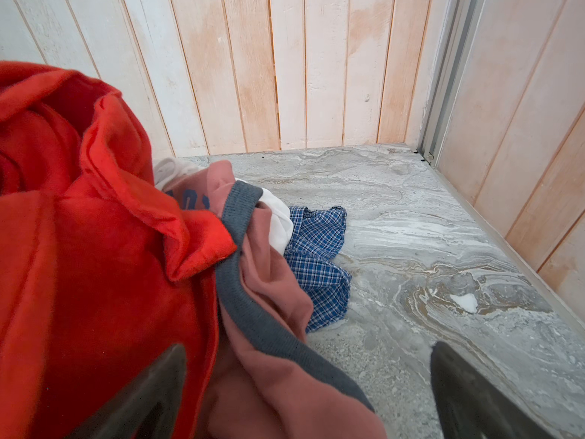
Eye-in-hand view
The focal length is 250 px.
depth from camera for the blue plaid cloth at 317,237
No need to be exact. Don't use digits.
twenty-six centimetres
